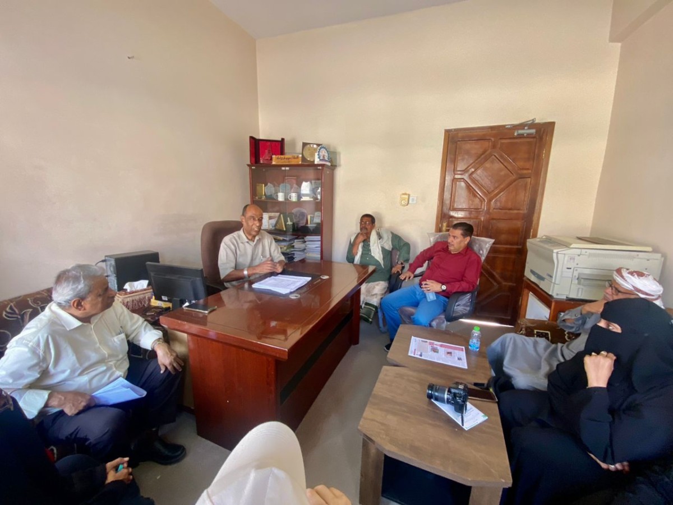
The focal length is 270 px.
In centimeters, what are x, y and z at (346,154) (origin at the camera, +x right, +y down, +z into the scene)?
(13, -122, 340)

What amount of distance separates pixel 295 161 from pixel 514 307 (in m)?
2.98

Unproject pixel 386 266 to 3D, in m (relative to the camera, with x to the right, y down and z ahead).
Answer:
(0.56, 0.16, 3.12)

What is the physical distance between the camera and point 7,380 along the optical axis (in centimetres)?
104

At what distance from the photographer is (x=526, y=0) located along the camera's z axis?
2.57 metres

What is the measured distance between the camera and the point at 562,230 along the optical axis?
2.81m

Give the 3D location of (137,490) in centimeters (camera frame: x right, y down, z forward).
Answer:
(-72, 86, 99)

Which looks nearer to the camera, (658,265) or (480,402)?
(480,402)

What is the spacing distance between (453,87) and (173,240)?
3.26 metres

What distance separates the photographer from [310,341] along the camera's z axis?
1.80 metres

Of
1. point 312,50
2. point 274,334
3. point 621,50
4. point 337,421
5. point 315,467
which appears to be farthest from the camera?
point 312,50

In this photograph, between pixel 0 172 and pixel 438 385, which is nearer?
pixel 438 385

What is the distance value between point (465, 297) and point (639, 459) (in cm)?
132

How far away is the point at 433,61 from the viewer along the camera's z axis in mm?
2926

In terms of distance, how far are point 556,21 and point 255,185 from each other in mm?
3472

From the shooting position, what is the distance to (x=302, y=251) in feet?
11.4

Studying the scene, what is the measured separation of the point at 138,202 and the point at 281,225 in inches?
60.8

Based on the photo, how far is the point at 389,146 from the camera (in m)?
3.22

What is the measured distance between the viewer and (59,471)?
90cm

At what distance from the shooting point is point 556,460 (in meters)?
1.03

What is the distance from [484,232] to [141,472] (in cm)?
337

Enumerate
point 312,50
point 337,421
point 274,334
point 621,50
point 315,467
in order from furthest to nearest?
point 312,50 > point 621,50 > point 337,421 > point 315,467 > point 274,334

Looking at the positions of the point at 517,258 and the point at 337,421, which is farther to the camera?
the point at 517,258
